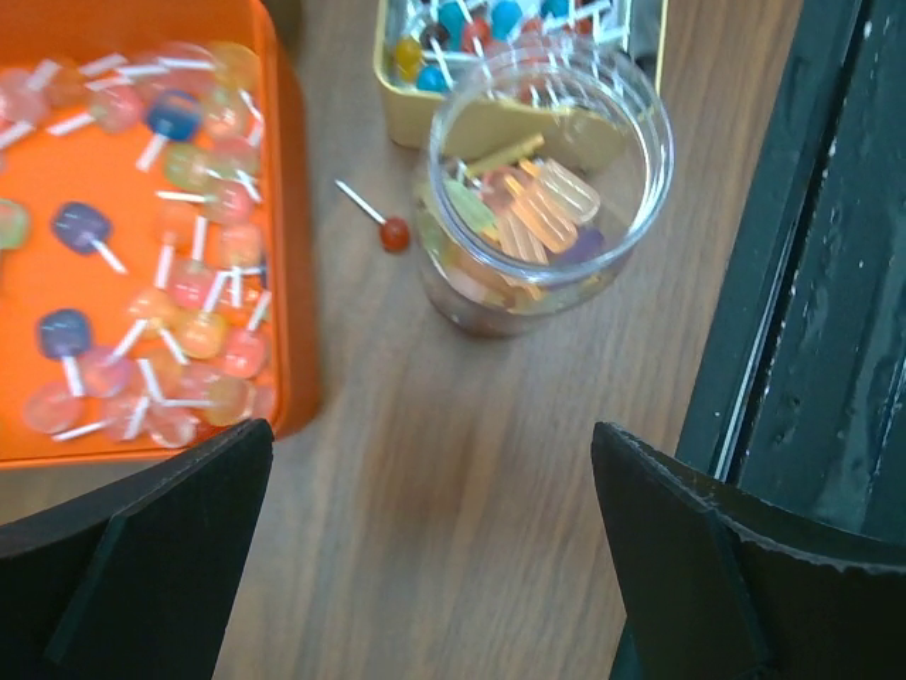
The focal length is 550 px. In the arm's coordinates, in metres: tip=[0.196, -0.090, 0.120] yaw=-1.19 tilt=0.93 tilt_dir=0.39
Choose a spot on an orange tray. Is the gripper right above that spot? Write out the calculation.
Orange tray: pixel (87, 166)
Going straight down, the gripper lands at: (443, 417)
Gap right in the image ≈ -0.168 m
Gap up in the image ≈ 0.116 m
Image right, in the arm's axes = (cos(yaw), sin(yaw)) = (cos(-1.19), sin(-1.19)) = (0.372, -0.928)
Image up, in the arm's axes = (-sin(yaw), cos(yaw)) = (0.928, 0.372)
Move = gap right × image right + gap up × image up = -0.168 × (0.372, -0.928) + 0.116 × (0.928, 0.372) = (0.045, 0.199) m
Goal = tip + move = (0.196, -0.090) + (0.045, 0.199) = (0.241, 0.109) m
Distance to move = √(0.045² + 0.199²) = 0.204 m
Lined up (within 0.02 m)? 0.204 ≥ 0.02, so no
